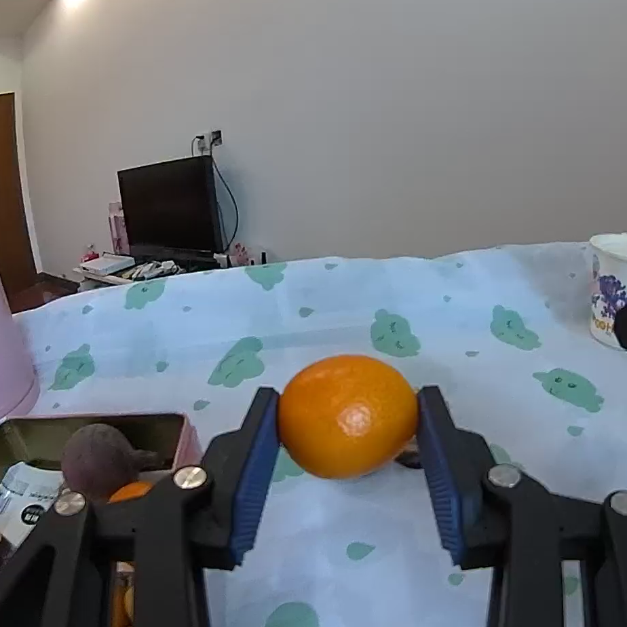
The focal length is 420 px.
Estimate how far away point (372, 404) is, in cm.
10.4
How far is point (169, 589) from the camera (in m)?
0.048
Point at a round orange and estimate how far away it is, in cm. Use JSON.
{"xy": [346, 415], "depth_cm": 10.1}
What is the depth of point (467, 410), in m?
0.282
